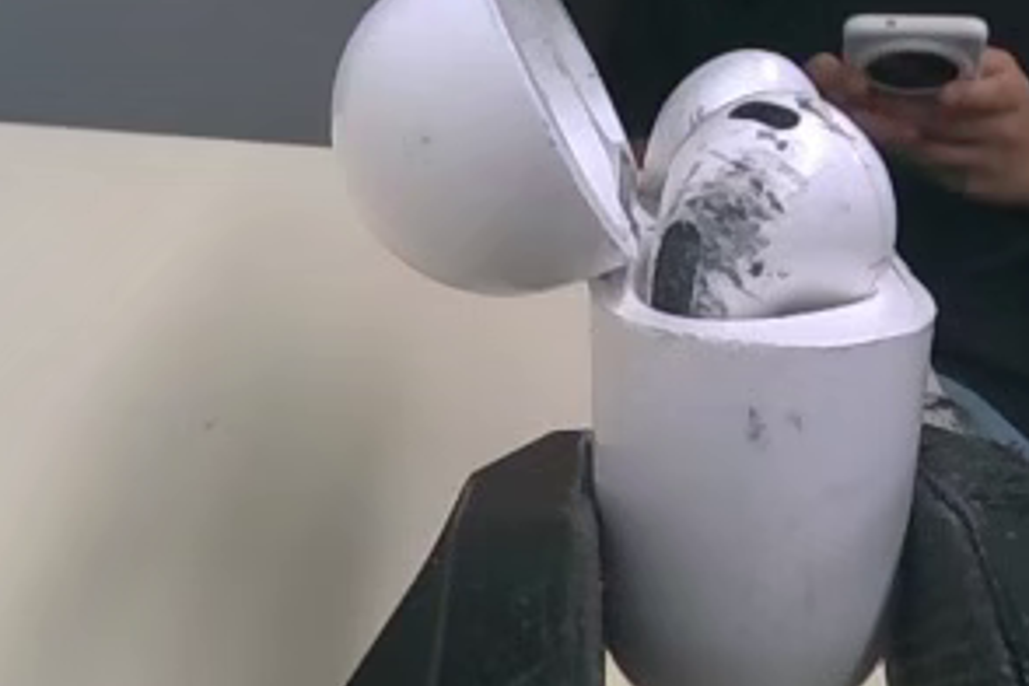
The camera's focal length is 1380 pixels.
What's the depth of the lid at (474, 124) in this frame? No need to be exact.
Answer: 7 cm
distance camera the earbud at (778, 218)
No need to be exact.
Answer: 8 cm
